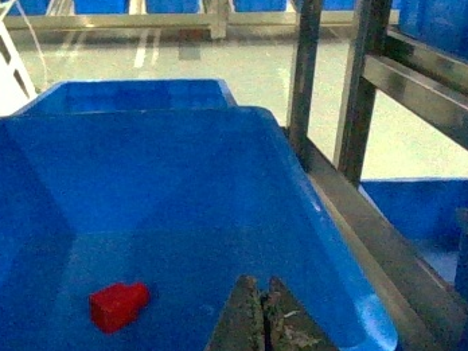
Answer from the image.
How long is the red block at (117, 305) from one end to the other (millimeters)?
About 64 millimeters
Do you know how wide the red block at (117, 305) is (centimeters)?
About 4.3 centimeters
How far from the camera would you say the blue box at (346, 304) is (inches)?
About 12.4 inches
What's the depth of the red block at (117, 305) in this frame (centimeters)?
About 52.6 centimeters
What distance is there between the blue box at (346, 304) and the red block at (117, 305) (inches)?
About 10.7 inches
